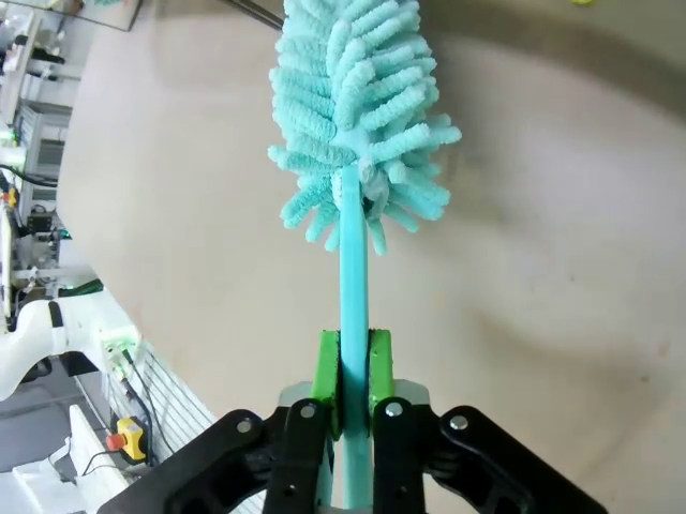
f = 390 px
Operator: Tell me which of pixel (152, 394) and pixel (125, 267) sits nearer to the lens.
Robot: Pixel (125, 267)
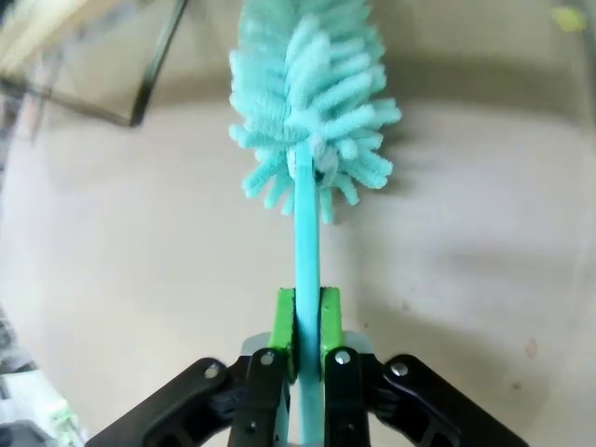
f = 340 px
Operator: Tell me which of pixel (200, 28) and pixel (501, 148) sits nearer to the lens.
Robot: Pixel (501, 148)
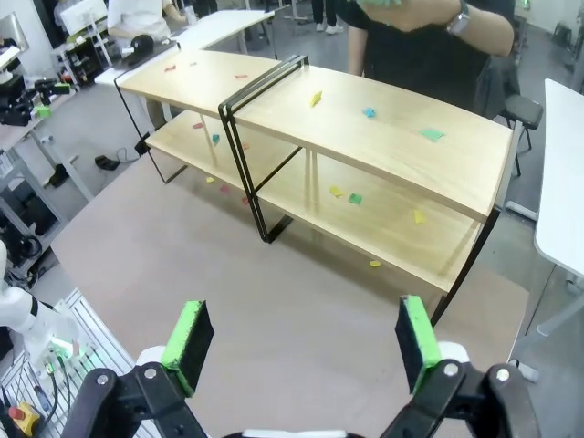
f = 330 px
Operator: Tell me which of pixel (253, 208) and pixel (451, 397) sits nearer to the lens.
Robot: Pixel (451, 397)
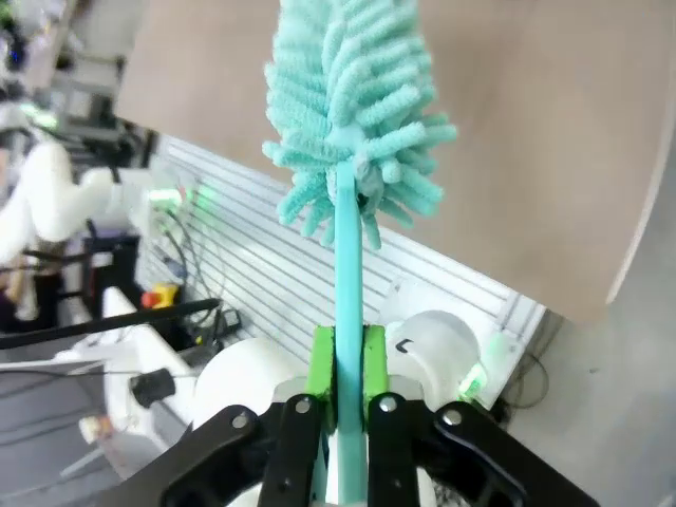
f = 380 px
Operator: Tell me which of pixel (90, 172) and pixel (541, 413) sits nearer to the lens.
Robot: Pixel (90, 172)
